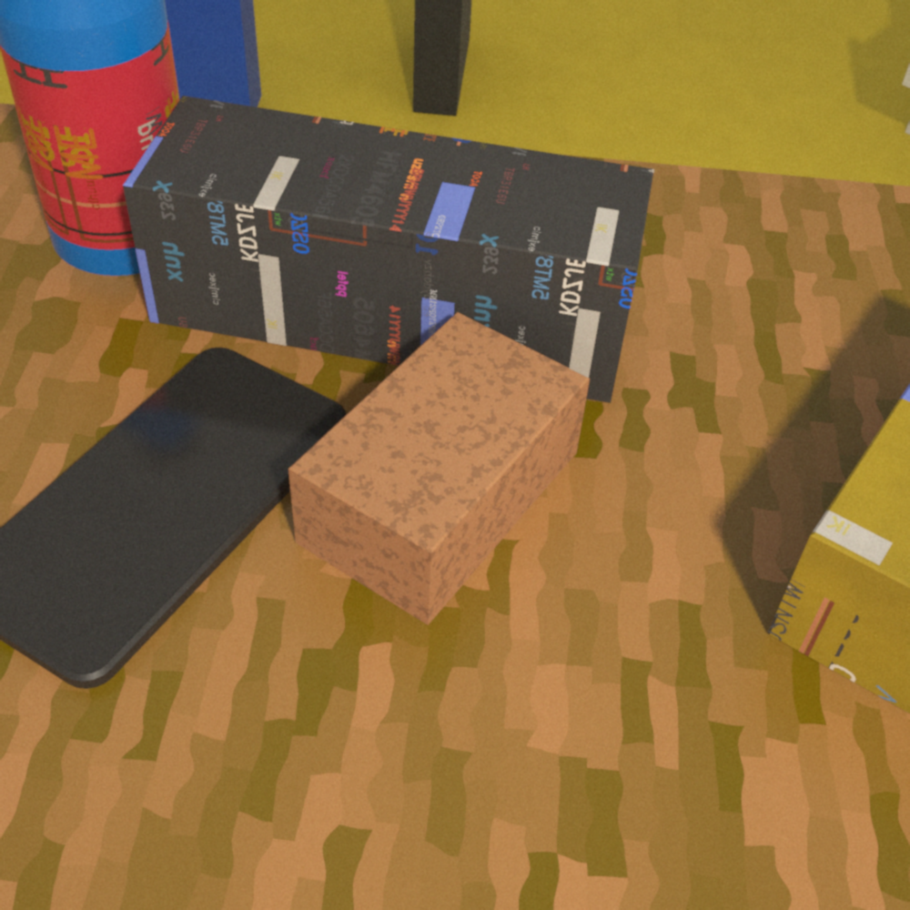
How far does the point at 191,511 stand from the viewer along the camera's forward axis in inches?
17.41

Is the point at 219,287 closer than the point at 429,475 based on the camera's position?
No

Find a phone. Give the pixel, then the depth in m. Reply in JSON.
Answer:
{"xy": [152, 513], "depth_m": 0.441}

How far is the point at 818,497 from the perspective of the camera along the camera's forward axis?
1.544 feet

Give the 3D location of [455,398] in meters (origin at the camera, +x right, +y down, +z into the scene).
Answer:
(0.000, -0.021, 0.437)

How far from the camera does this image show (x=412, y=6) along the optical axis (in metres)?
2.368

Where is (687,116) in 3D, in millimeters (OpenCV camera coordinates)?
(419, -610, 2149)

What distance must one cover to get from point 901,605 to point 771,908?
0.335ft

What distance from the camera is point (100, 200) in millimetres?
509

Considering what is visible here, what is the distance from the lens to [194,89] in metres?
2.035

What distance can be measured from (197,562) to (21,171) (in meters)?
0.270

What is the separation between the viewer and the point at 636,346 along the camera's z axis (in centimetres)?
52.4

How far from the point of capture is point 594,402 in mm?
500

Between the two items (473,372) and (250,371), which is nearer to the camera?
(473,372)

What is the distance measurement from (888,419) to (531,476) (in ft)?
0.419

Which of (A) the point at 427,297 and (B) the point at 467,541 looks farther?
(A) the point at 427,297

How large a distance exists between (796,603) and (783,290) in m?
0.197

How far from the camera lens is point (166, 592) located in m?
0.418
